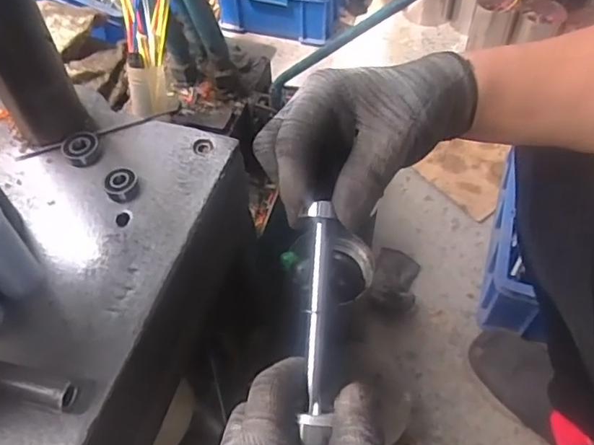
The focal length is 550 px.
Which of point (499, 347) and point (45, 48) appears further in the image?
point (499, 347)

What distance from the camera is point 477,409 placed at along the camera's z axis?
81.1 cm

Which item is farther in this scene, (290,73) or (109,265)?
(290,73)

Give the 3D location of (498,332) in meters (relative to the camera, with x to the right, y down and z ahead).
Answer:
(0.299, 0.161, 0.853)

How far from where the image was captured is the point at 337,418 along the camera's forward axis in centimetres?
29.5

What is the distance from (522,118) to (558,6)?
0.943 metres

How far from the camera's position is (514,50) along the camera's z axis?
37.5 cm

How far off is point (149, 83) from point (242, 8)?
0.784 m

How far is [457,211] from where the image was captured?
3.258 ft

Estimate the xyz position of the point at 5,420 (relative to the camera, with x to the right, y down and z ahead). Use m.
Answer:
(-0.198, 0.134, 0.380)

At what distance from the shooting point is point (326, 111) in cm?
32.8

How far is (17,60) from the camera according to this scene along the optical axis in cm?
46.1

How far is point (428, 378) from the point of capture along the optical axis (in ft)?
2.745

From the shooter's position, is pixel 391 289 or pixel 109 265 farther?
pixel 391 289

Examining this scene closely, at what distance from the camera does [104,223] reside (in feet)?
1.546

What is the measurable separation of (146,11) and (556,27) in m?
0.876

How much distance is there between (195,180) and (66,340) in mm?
169

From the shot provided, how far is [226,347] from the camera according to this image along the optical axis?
741mm

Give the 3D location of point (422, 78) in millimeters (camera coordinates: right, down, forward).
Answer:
(80, -92, 350)

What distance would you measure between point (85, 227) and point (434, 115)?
303 mm

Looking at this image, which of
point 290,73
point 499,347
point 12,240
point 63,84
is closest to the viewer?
point 12,240

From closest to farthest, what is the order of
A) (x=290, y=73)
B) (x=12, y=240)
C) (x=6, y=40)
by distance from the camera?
1. (x=12, y=240)
2. (x=6, y=40)
3. (x=290, y=73)

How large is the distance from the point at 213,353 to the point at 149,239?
0.324 m
